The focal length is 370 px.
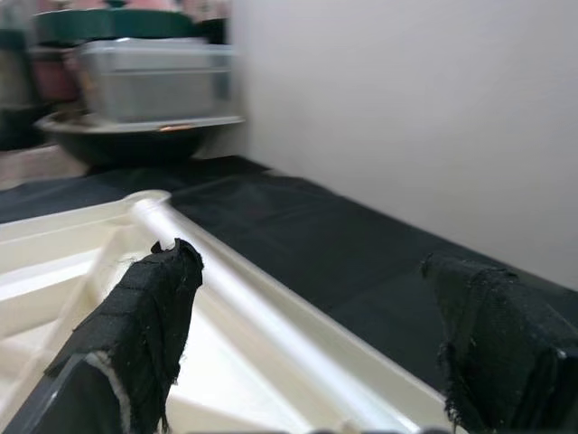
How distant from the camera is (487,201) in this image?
1.544 ft

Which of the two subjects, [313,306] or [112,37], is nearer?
[313,306]

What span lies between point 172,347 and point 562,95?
46.6 cm

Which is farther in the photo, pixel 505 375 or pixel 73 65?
pixel 73 65

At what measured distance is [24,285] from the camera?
0.357m

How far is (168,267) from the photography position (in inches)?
3.35

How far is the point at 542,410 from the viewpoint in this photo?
6.2cm

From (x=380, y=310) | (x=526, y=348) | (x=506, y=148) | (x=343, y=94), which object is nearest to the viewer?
(x=526, y=348)

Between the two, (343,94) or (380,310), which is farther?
(343,94)

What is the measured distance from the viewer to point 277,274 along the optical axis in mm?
416

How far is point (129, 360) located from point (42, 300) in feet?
1.077

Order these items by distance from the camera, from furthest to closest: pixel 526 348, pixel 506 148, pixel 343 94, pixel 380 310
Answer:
pixel 343 94 > pixel 506 148 > pixel 380 310 > pixel 526 348

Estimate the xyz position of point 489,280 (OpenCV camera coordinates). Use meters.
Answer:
(0.043, 0.014, 0.078)

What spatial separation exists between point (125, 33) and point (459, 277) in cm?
79.2

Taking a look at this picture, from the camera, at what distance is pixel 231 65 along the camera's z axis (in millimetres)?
773

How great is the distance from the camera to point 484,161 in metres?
0.463

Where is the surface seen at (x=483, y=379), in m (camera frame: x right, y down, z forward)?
(0.040, 0.034, 0.075)

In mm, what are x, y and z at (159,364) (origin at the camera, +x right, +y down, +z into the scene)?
(-28, 31, 76)

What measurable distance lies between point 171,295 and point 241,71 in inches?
31.16

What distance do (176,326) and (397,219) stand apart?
52.9 centimetres

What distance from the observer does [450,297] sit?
8.9 cm

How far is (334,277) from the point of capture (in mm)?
415

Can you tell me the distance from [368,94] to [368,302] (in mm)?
350
